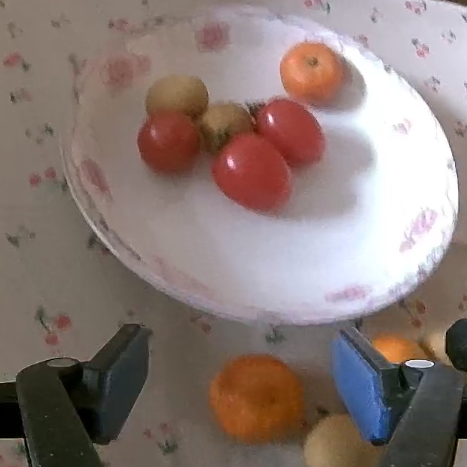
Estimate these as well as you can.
[INFO] the white floral plate est. width: 178 mm
[INFO] the small orange at (255, 395) width, estimated: 33 mm
[INFO] depth at the white floral plate: 255 mm
[INFO] the small orange at (255, 395) distance from the white floral plate at (366, 224): 109 mm
